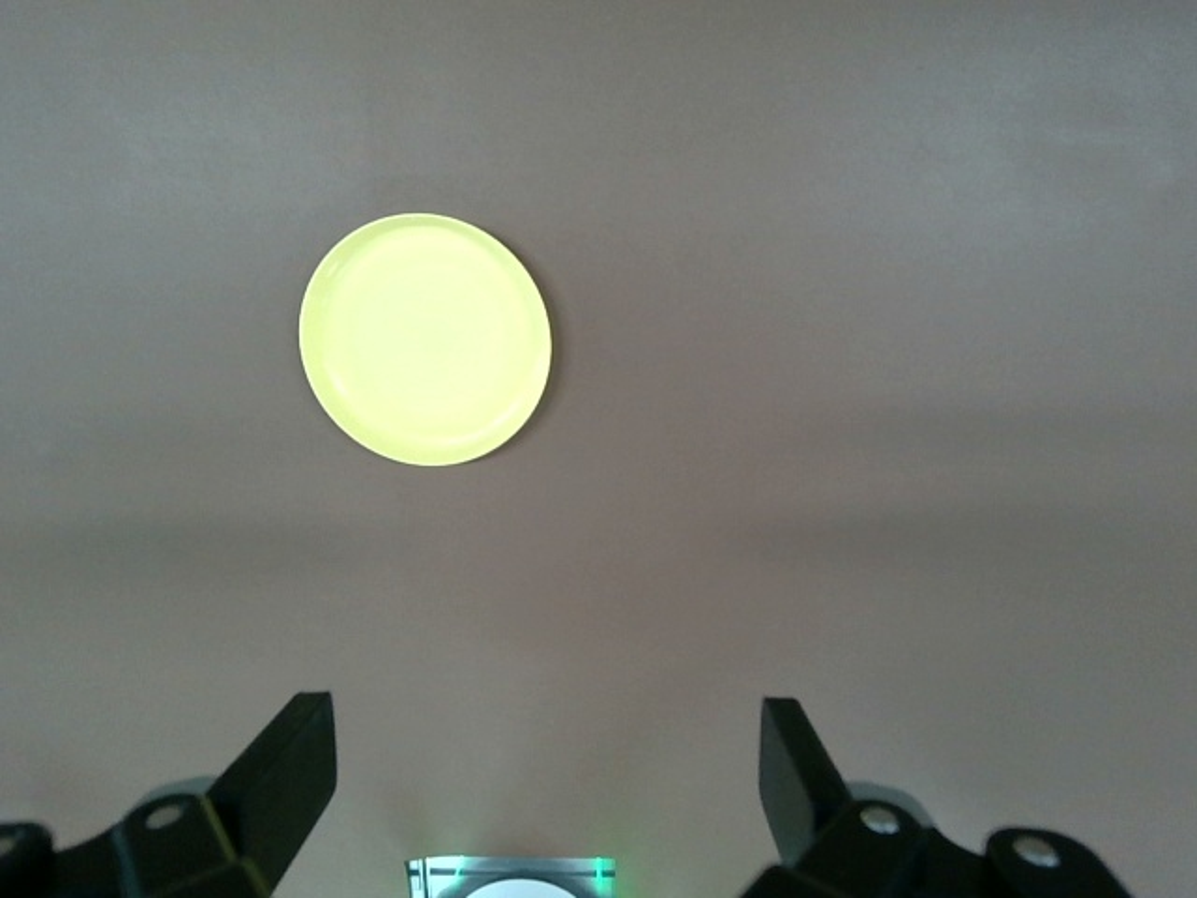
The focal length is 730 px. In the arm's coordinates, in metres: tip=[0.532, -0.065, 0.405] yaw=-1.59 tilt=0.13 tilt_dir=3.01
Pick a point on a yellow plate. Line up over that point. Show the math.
Yellow plate: pixel (425, 341)
Going straight down, the gripper lands at: (591, 402)
Error right in the image: about -0.124 m
Error up in the image: about 0.049 m
Image right, in the arm's axes = (cos(yaw), sin(yaw)) = (cos(-1.59), sin(-1.59)) = (-0.019, -1.000)
Image up, in the arm's axes = (-sin(yaw), cos(yaw)) = (1.000, -0.019)
Move = error right * image right + error up * image up = -0.124 * (-0.019, -1.000) + 0.049 * (1.000, -0.019) = (0.051, 0.123) m
Target = tip + move = (0.532, -0.065) + (0.051, 0.123) = (0.583, 0.058) m
Length of the move = sqrt(0.051^2 + 0.123^2) = 0.133 m
Lined up before moving (within 0.02 m)? 0.133 >= 0.02, so no
